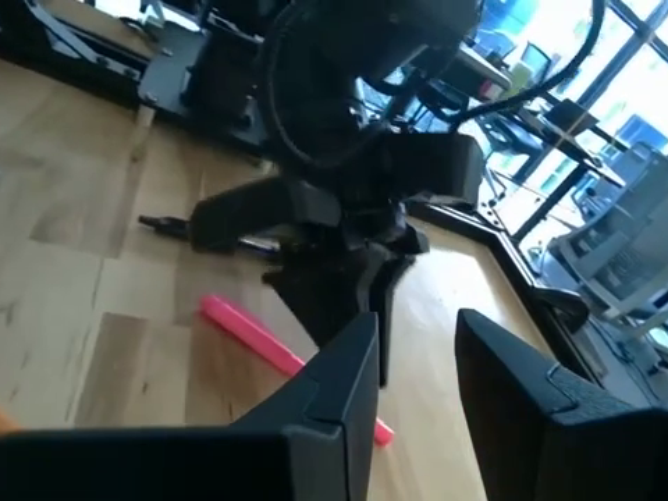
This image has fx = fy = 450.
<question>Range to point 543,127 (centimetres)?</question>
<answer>231.2 cm.</answer>
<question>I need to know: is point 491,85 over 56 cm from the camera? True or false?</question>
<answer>True.</answer>
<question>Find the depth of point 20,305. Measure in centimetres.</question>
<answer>21.9 cm.</answer>
